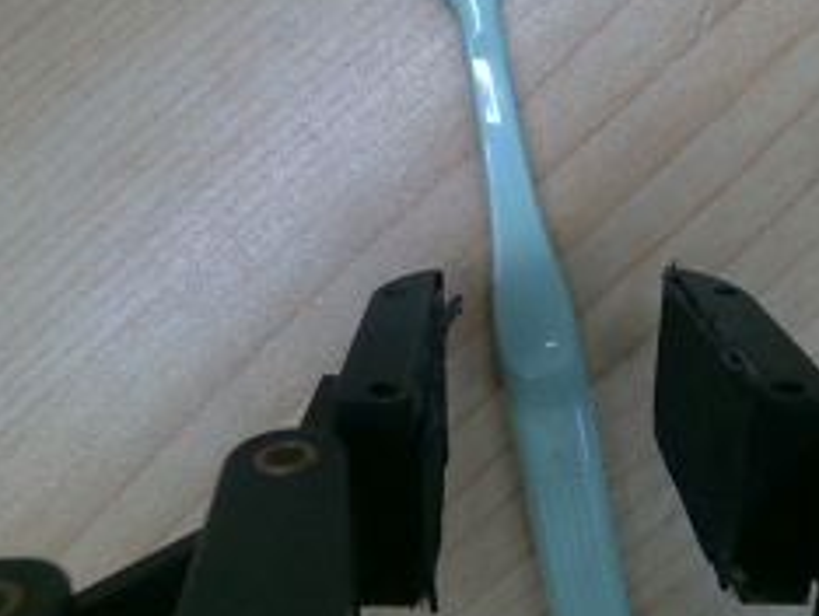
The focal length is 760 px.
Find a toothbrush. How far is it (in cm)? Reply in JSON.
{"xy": [596, 596], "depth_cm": 12.2}
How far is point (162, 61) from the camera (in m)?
0.117
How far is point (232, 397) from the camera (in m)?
0.124
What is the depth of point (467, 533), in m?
0.126
